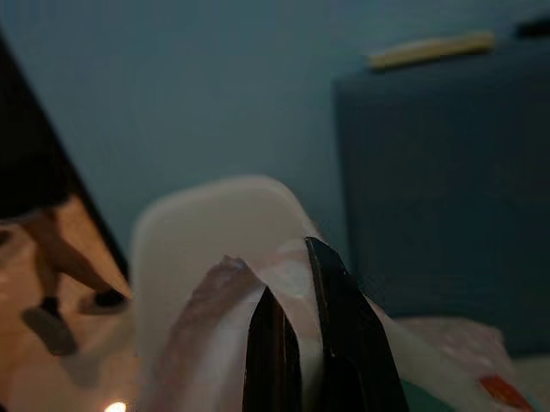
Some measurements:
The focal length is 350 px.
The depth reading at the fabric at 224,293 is 9.6 centimeters.
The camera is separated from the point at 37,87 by 53.1 centimeters.
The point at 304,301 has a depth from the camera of 7.2 centimeters.
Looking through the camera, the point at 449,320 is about 57.2 centimeters away.
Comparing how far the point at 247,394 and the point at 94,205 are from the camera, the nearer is the point at 247,394.
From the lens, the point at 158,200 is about 60.1 centimeters away.
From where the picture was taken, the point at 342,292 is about 7.6 centimeters away.
